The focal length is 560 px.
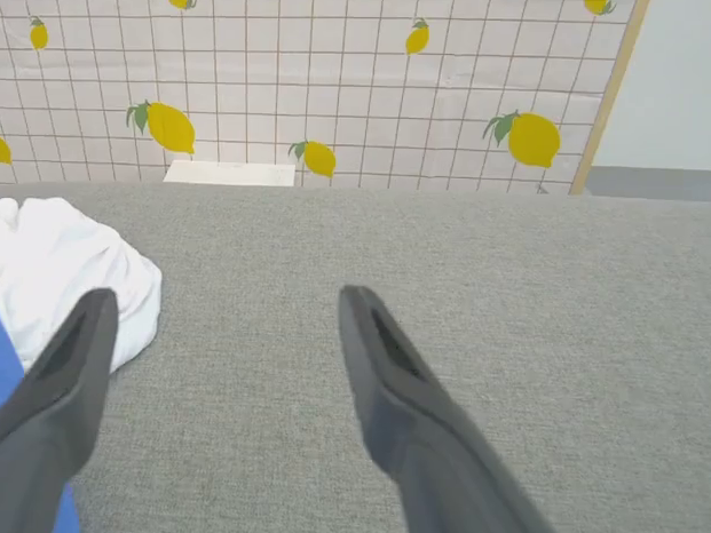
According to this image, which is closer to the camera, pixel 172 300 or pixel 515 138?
pixel 172 300

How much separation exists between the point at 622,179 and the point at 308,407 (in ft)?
3.710

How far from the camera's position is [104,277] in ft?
0.881

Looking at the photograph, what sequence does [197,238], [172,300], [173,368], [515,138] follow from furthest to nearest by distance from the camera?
[515,138]
[197,238]
[172,300]
[173,368]

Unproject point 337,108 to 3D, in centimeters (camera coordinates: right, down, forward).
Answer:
(-3.0, -25.5, 91.0)

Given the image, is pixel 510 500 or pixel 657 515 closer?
pixel 510 500

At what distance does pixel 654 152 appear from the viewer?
3.955ft

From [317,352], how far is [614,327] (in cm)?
15.8

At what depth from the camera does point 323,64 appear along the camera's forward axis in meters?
0.868

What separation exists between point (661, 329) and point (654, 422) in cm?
7.2

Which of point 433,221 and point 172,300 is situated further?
point 433,221

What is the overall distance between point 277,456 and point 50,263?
138 millimetres

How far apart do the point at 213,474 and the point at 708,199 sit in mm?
1299

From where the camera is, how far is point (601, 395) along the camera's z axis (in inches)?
11.52

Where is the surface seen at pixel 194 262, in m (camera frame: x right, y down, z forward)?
(-0.101, -0.003, 0.345)

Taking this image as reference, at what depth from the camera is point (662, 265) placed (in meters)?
0.397

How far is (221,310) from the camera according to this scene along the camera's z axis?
310mm

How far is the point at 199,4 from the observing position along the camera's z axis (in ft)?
2.604

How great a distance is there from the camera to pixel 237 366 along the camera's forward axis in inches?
10.89

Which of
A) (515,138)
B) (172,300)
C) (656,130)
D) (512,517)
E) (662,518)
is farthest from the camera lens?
(656,130)

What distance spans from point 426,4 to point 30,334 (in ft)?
2.533

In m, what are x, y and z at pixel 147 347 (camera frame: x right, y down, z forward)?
(-0.108, 0.042, 0.279)

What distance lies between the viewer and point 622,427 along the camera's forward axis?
0.914ft
